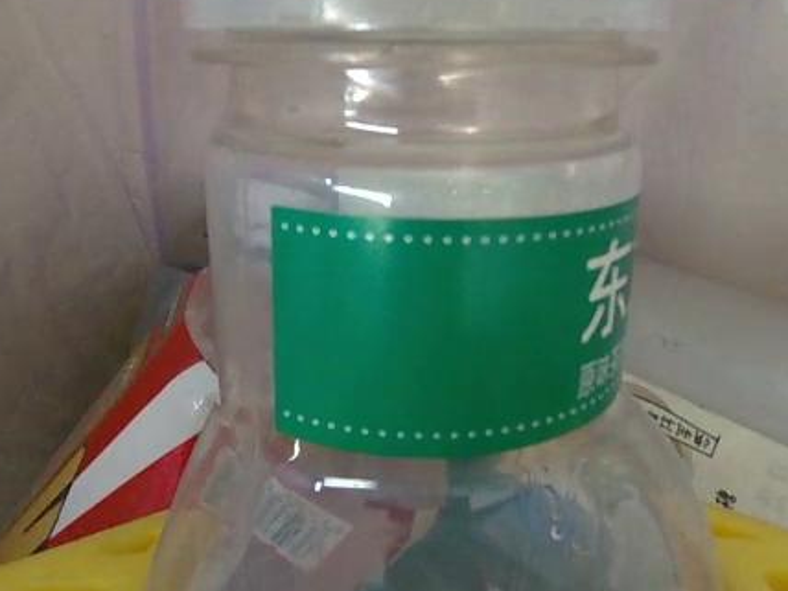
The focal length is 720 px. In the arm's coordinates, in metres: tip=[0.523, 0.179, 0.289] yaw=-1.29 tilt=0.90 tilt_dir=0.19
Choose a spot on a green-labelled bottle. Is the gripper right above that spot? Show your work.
Green-labelled bottle: at (440, 323)
Going straight down, the gripper lands at: (422, 540)
Gap right in the picture: about -0.003 m
Gap up in the picture: about 0.014 m
Picture right, in the arm's axes = (cos(yaw), sin(yaw)) = (cos(-1.29), sin(-1.29)) = (0.277, -0.961)
Picture up, in the arm's axes = (-sin(yaw), cos(yaw)) = (0.961, 0.277)
Move = gap right * picture right + gap up * picture up = -0.003 * (0.277, -0.961) + 0.014 * (0.961, 0.277) = (0.013, 0.007) m
Goal = tip + move = (0.523, 0.179) + (0.013, 0.007) = (0.536, 0.186) m
Distance to move = sqrt(0.013^2 + 0.007^2) = 0.015 m
Lined up (within 0.02 m)? 0.015 < 0.02, so yes
